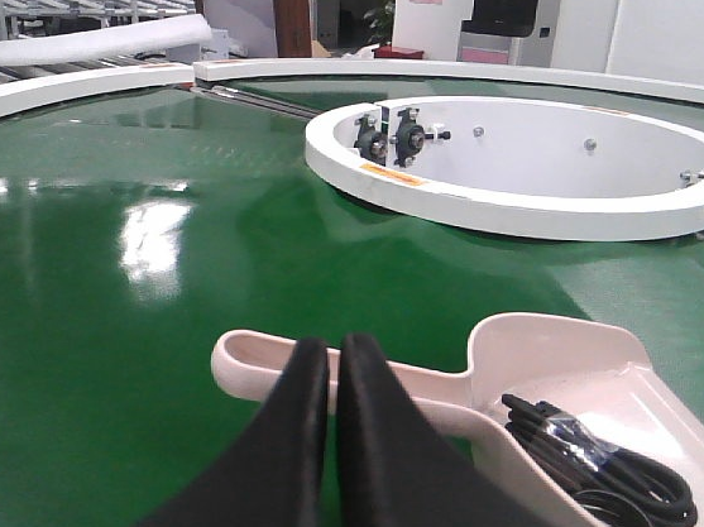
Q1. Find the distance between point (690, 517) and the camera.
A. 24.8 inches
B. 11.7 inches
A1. B

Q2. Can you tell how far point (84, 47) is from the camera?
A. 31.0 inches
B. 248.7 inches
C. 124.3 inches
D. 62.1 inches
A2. D

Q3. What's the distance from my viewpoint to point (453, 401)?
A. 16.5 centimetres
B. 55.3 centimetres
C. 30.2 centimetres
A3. C

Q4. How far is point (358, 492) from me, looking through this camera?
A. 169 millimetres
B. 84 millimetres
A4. B

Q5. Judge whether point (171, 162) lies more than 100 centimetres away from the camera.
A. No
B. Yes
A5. A

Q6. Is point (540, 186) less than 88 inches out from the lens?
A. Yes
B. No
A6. A

